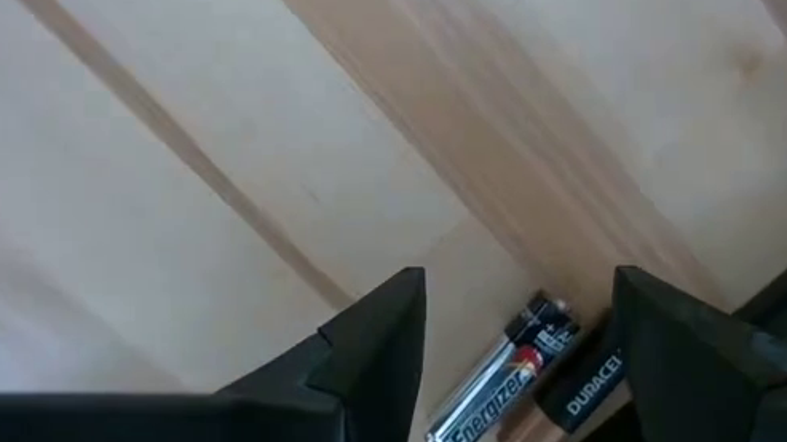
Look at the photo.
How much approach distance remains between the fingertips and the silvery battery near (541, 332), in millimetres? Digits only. 20
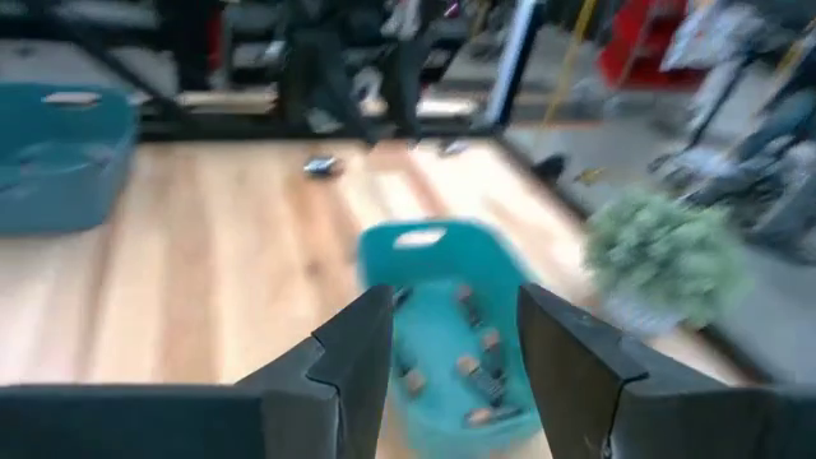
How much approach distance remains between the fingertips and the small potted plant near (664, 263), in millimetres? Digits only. 249
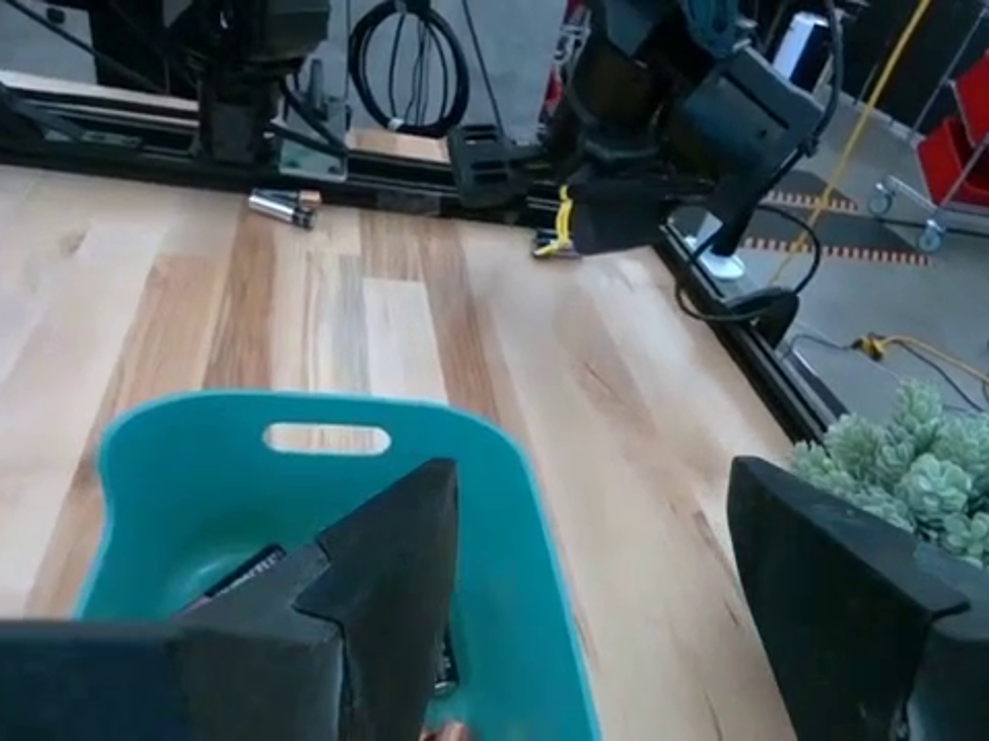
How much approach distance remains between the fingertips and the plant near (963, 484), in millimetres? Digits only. 95
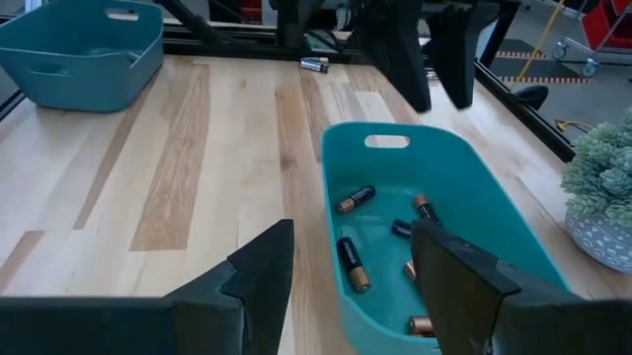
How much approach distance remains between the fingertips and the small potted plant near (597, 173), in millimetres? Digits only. 188
